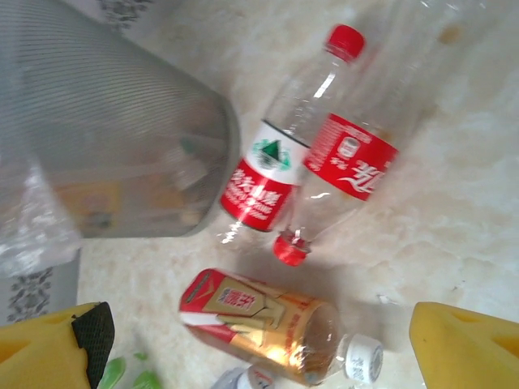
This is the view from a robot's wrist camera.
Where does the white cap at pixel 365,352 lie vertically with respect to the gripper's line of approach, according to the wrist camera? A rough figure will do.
117 mm down
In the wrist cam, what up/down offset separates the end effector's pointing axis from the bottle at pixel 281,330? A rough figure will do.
121 mm down
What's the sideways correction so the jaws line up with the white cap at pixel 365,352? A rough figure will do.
72 mm right
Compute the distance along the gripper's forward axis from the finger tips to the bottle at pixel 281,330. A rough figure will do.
103 mm
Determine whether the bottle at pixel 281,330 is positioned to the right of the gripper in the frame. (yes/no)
Yes
